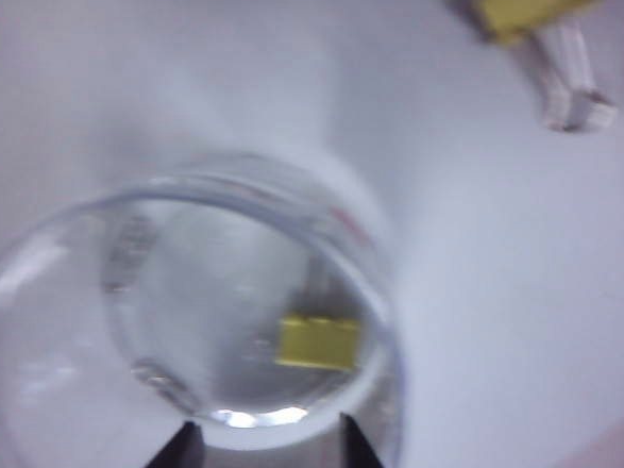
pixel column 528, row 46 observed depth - 0.138 m
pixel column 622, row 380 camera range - 0.162 m
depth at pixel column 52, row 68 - 0.152 m
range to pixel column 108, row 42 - 0.148 m
